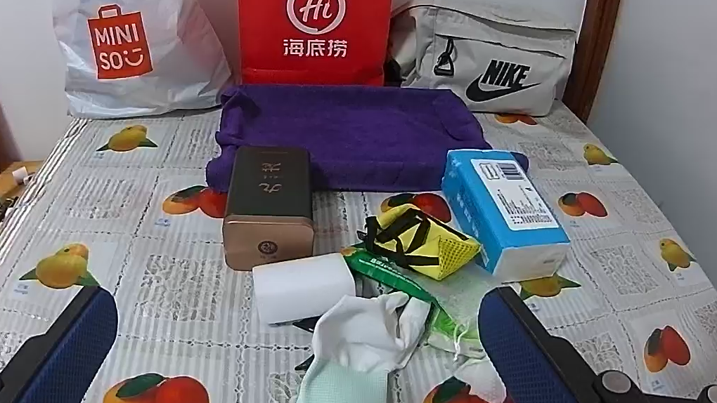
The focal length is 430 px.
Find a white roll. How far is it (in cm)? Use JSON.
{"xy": [303, 286], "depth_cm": 33.7}
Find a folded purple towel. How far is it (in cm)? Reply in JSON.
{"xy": [348, 132], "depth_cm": 60.4}
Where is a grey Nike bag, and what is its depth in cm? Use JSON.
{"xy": [489, 62], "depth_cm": 63.8}
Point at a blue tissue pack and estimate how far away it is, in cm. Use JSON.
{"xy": [507, 206], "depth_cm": 39.7}
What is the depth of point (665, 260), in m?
0.399
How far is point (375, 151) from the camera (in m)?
0.568
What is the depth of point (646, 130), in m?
0.638
